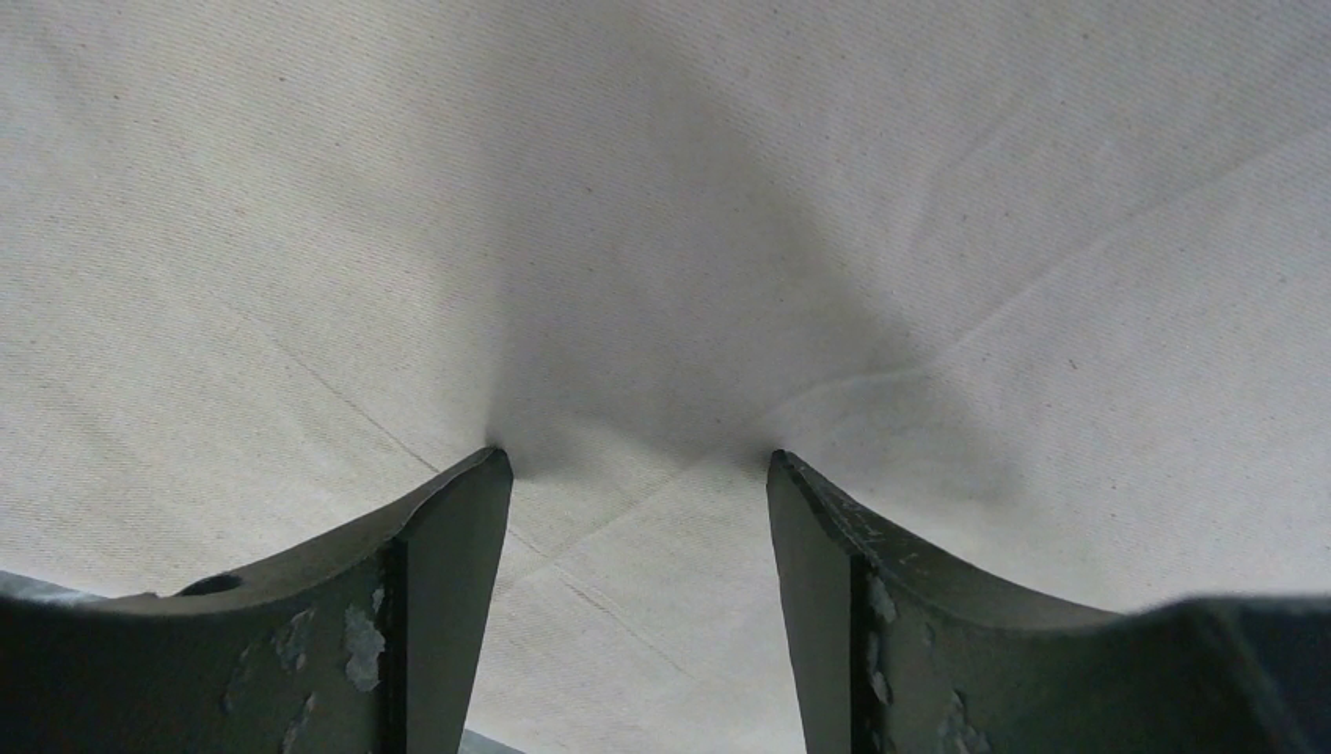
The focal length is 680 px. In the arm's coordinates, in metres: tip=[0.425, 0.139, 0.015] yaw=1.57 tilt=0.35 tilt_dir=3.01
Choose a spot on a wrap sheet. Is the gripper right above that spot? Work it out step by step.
Wrap sheet: pixel (649, 239)
Where the gripper would land: (635, 457)
Error right in the picture ~ 0.003 m
Error up in the picture ~ 0.051 m
Picture right, in the arm's axes = (cos(yaw), sin(yaw)) = (cos(1.57), sin(1.57)) = (0.001, 1.000)
Picture up, in the arm's axes = (-sin(yaw), cos(yaw)) = (-1.000, 0.001)
Move = error right * picture right + error up * picture up = 0.003 * (0.001, 1.000) + 0.051 * (-1.000, 0.001) = (-0.051, 0.003) m
New position = tip + move = (0.425, 0.139) + (-0.051, 0.003) = (0.374, 0.142) m
Distance to move = sqrt((-0.051)**2 + 0.003**2) = 0.051 m
Lined up (within 0.02 m)? 0.051 >= 0.02, so no
